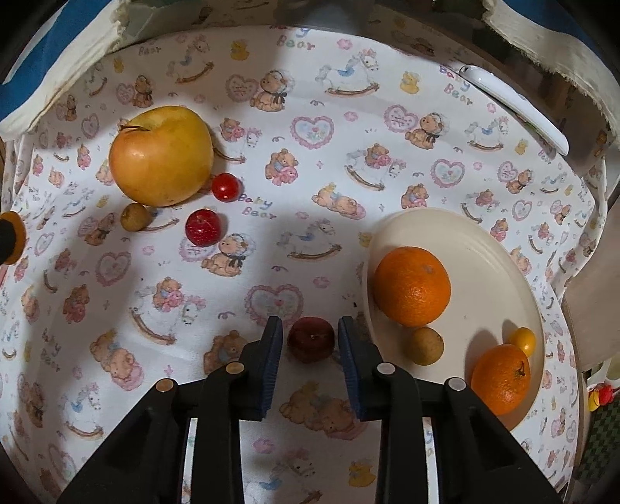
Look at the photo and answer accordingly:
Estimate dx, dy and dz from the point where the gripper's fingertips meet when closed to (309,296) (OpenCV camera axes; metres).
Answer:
(-0.002, -0.014, 0.025)

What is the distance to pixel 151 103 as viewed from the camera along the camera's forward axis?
152 mm

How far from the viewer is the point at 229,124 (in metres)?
0.177

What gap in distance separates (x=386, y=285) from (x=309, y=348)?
0.178 feet

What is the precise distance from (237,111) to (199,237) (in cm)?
11.3

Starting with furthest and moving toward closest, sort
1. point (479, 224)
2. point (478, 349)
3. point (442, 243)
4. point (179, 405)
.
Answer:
point (479, 224), point (442, 243), point (478, 349), point (179, 405)

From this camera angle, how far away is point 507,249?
232 millimetres

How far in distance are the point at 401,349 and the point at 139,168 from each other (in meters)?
0.211

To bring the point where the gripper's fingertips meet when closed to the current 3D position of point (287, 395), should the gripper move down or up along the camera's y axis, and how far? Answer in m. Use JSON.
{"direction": "down", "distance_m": 0.037}

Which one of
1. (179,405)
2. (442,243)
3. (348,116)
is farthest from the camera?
(442,243)

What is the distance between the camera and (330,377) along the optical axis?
125 mm

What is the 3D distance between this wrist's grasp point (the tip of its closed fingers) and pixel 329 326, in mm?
10

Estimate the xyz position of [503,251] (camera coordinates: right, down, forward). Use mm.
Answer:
(196, -11, 182)

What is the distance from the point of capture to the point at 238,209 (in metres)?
0.189

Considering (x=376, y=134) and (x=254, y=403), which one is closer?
(x=254, y=403)

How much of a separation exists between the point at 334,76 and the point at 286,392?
21.4cm

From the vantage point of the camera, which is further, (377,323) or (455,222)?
(455,222)

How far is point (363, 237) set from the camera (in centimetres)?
19.2

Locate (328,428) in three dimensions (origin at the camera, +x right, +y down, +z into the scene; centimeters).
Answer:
(1.0, 9.2, 10.7)

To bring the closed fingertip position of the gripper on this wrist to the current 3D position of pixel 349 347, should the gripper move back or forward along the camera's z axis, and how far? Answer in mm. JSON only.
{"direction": "back", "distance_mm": 39}

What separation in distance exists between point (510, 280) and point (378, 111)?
20.2cm

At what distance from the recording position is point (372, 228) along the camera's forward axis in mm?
201

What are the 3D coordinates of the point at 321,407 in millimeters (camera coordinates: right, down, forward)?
(6, 81, 114)

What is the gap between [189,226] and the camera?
0.492 ft

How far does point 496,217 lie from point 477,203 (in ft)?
0.138

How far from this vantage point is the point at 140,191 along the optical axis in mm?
137
